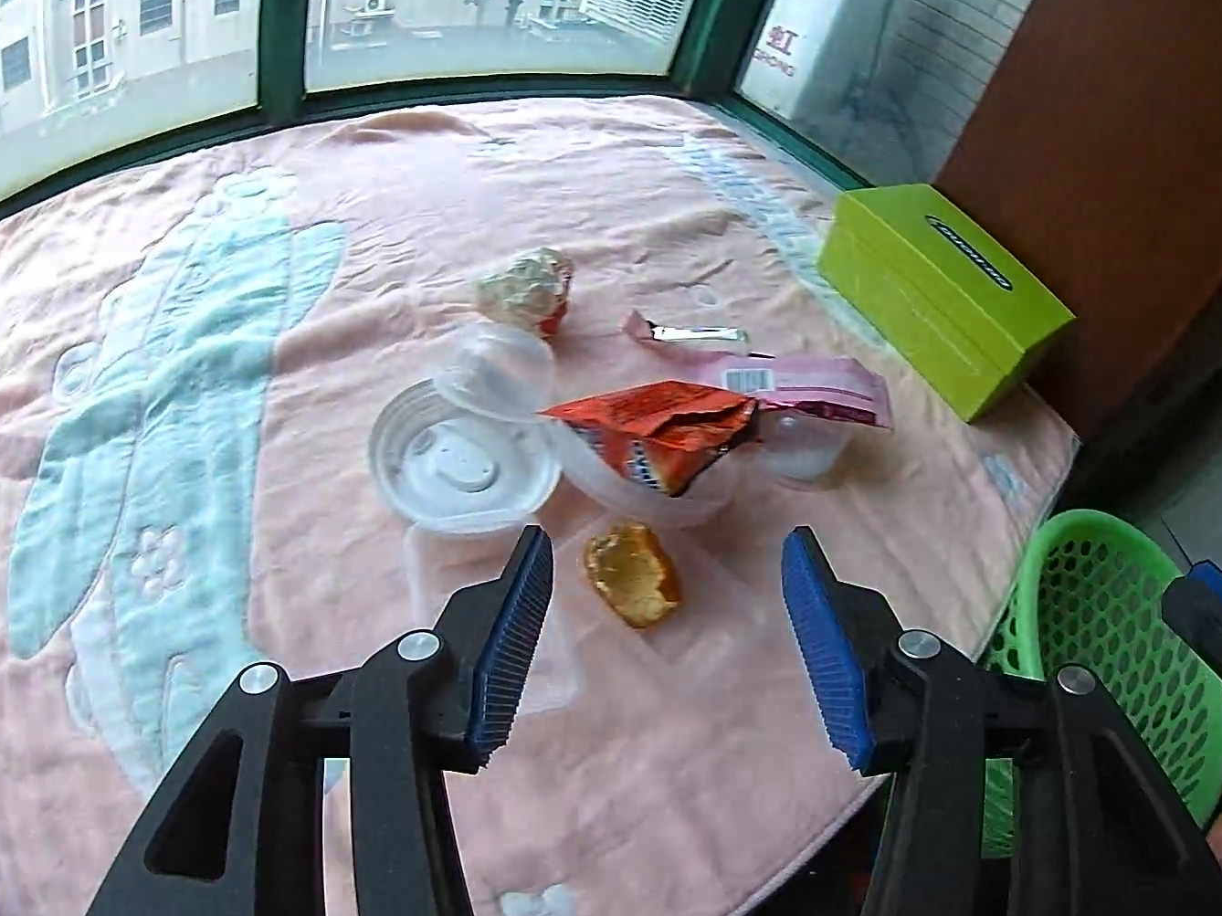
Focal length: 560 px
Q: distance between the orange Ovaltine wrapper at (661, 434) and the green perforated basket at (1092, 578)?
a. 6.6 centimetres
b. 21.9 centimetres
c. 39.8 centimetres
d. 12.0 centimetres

c

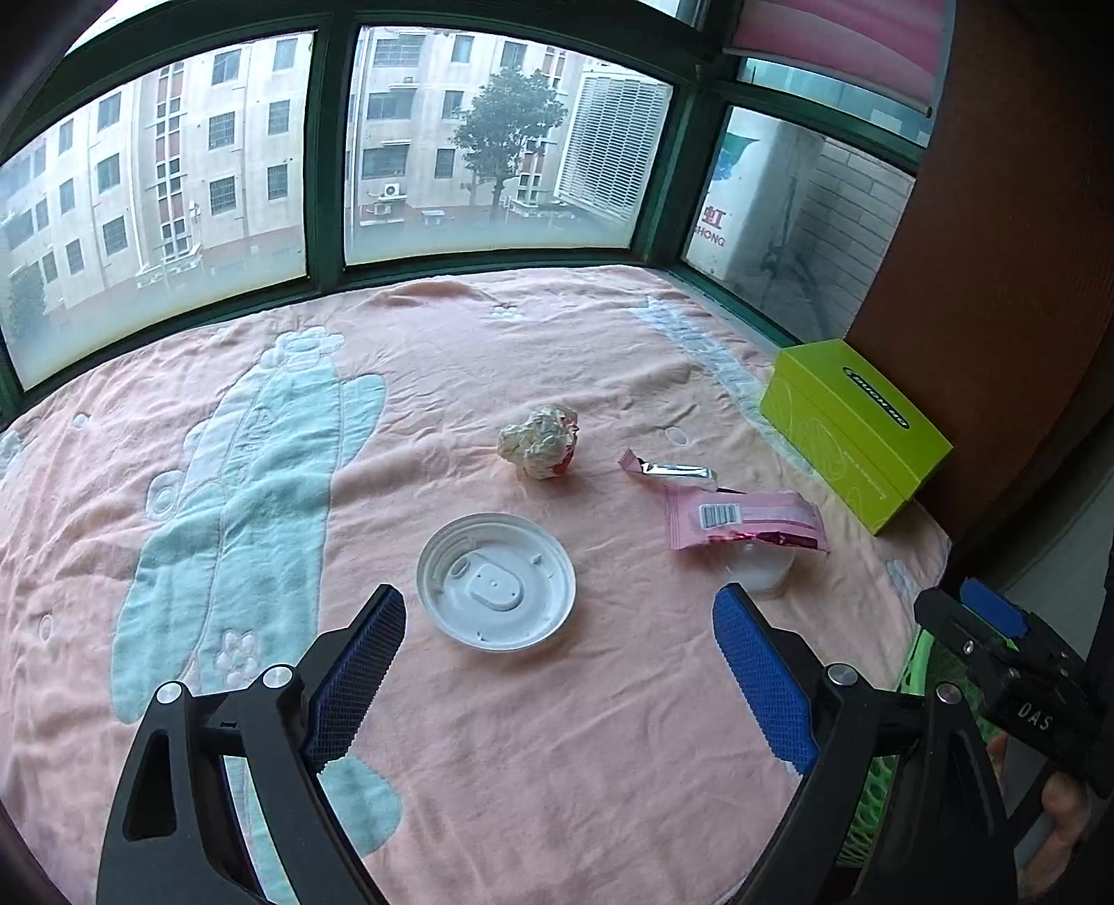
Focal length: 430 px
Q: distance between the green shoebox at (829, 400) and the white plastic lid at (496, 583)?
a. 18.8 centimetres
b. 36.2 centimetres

b

